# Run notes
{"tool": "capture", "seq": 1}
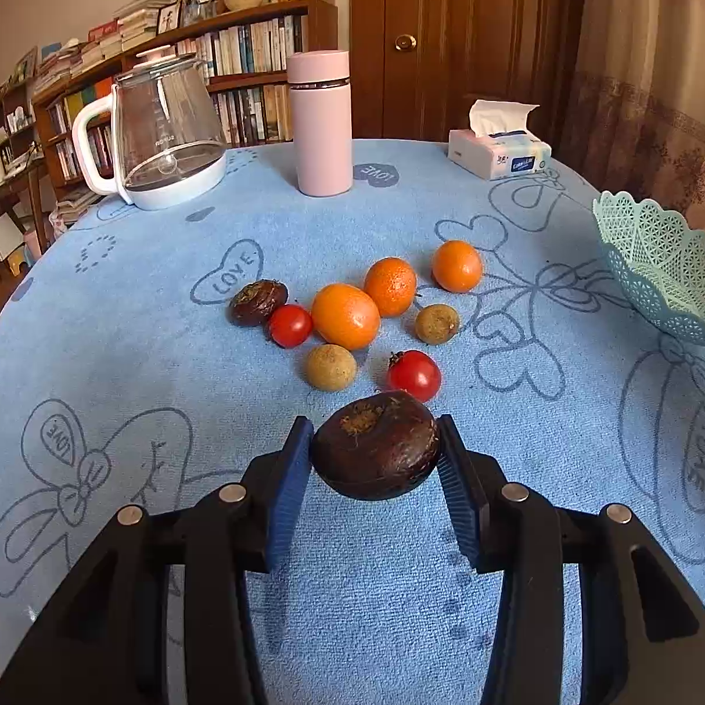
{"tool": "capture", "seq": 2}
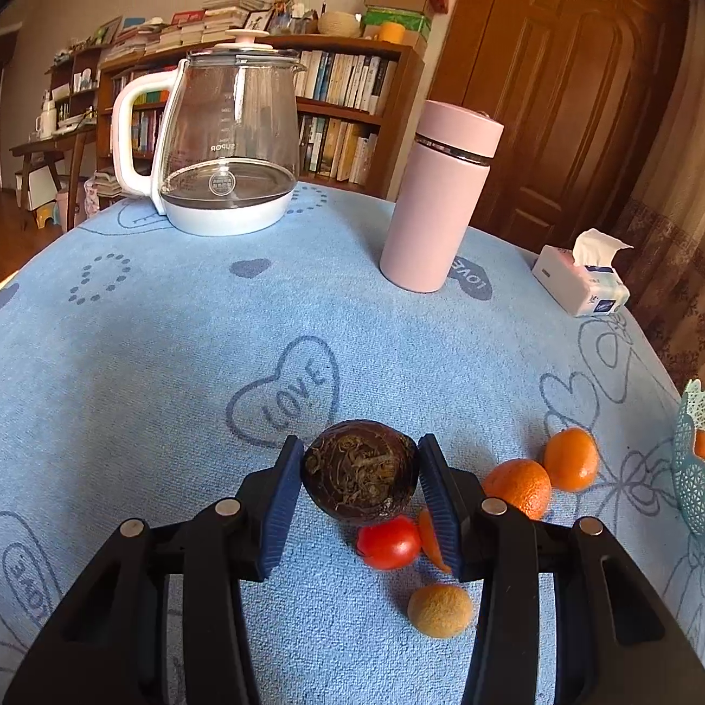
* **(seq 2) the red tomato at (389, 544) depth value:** 12.2 centimetres
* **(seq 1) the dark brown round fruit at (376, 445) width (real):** 3.9 centimetres
